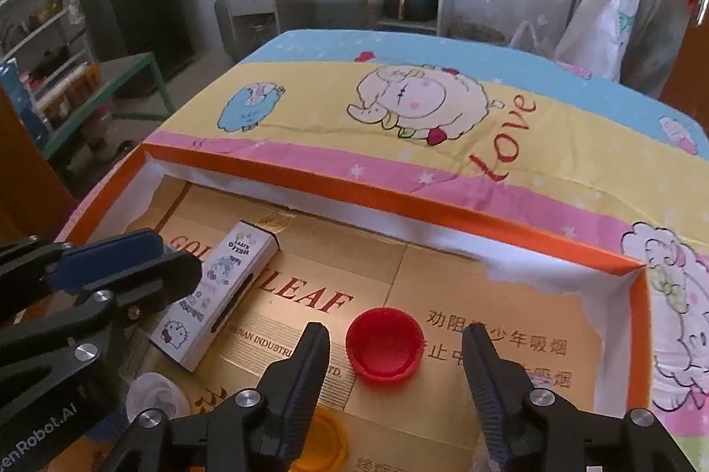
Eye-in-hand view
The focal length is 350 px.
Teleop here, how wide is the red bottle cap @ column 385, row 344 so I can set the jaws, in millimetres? Roughly 31 millimetres
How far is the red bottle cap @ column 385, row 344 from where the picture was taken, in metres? Roughly 0.135 metres
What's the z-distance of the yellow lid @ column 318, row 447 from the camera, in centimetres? Roughly 11.0 centimetres
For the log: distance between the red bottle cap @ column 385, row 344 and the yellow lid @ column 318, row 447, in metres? Roughly 0.050 metres
